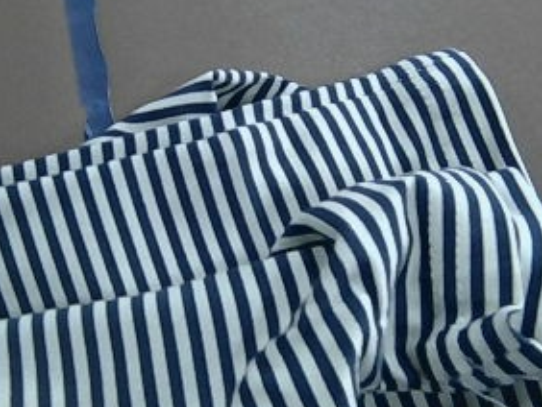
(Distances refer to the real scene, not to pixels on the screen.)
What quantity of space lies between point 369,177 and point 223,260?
0.048 m

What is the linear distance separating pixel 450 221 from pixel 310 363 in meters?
0.051

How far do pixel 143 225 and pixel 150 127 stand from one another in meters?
0.031

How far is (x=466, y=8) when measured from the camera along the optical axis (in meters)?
0.293

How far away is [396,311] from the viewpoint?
0.226 meters

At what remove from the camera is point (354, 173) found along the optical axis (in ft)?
0.832

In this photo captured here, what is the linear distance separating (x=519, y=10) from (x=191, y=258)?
5.43 inches

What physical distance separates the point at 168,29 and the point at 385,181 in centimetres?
9.0

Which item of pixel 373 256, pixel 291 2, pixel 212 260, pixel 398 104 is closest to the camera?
pixel 373 256

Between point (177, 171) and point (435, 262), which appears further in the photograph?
point (177, 171)

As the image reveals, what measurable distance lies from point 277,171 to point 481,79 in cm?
6.9

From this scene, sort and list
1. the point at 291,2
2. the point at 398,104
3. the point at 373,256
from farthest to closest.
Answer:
the point at 291,2 > the point at 398,104 > the point at 373,256

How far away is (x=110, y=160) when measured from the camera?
25.1 cm

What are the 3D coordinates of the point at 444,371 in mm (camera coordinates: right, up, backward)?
(44, -42, -227)

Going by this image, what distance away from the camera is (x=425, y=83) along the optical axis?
0.268m

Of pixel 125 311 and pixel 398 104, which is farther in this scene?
pixel 398 104

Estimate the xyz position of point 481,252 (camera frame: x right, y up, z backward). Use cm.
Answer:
(5.2, -1.2, -22.4)

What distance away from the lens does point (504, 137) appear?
0.263 m

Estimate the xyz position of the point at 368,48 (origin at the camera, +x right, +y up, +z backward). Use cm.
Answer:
(3.1, 4.9, -28.4)

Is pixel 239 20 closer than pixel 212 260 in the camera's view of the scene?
No

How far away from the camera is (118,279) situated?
0.240m

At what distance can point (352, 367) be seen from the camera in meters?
0.213

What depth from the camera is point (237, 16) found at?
0.284 meters
